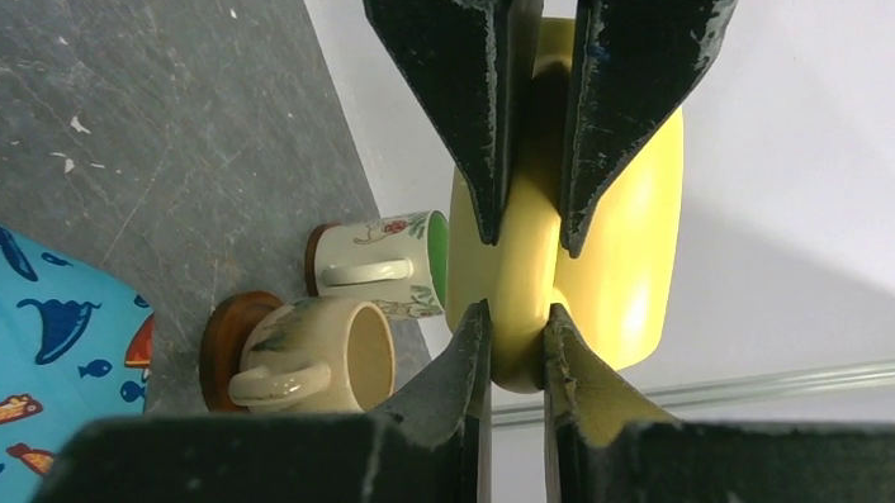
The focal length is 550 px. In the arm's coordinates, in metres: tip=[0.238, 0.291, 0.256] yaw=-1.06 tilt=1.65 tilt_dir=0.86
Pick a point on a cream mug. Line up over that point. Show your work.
Cream mug: at (318, 351)
Where the gripper would land: (521, 312)
Gap right in the image ≈ 0.114 m (measured parallel to the ground, though from here the point appears left of the landing spot)
Gap up in the image ≈ 0.152 m (measured parallel to the ground, though from here the point appears below the landing spot)
Image right, in the arm's axes = (cos(yaw), sin(yaw)) = (cos(-1.06), sin(-1.06)) = (0.489, -0.872)
Image up, in the arm's axes = (-sin(yaw), cos(yaw)) = (0.872, 0.489)
Move = gap right × image right + gap up × image up = 0.114 × (0.489, -0.872) + 0.152 × (0.872, 0.489) = (0.188, -0.025) m
Goal = tip + move = (0.238, 0.291) + (0.188, -0.025) = (0.426, 0.266) m
Length of the move = √(0.188² + (-0.025)²) = 0.190 m
Lined up before moving (within 0.02 m)? 0.190 ≥ 0.02, so no
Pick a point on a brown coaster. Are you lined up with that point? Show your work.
Brown coaster: at (244, 309)
Where the gripper would land: (521, 312)
Gap right in the image ≈ 0.099 m (measured parallel to the ground, though from here the point appears left of the landing spot)
Gap up in the image ≈ 0.200 m
Image right, in the arm's axes = (cos(yaw), sin(yaw)) = (cos(-1.06), sin(-1.06)) = (0.489, -0.872)
Image up, in the arm's axes = (-sin(yaw), cos(yaw)) = (0.872, 0.489)
Move = gap right × image right + gap up × image up = 0.099 × (0.489, -0.872) + 0.200 × (0.872, 0.489) = (0.223, 0.011) m
Goal = tip + move = (0.238, 0.291) + (0.223, 0.011) = (0.461, 0.302) m
Length of the move = √(0.223² + 0.011²) = 0.223 m
Lined up (within 0.02 m)? 0.223 ≥ 0.02, so no
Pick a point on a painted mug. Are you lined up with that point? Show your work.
Painted mug: at (374, 261)
Where the gripper would land: (521, 312)
Gap right in the image ≈ 0.131 m (measured parallel to the ground, though from here the point appears left of the landing spot)
Gap up in the image ≈ 0.293 m
Image right, in the arm's axes = (cos(yaw), sin(yaw)) = (cos(-1.06), sin(-1.06)) = (0.489, -0.872)
Image up, in the arm's axes = (-sin(yaw), cos(yaw)) = (0.872, 0.489)
Move = gap right × image right + gap up × image up = 0.131 × (0.489, -0.872) + 0.293 × (0.872, 0.489) = (0.320, 0.029) m
Goal = tip + move = (0.238, 0.291) + (0.320, 0.029) = (0.558, 0.320) m
Length of the move = √(0.320² + 0.029²) = 0.321 m
Lined up (within 0.02 m)? 0.321 ≥ 0.02, so no
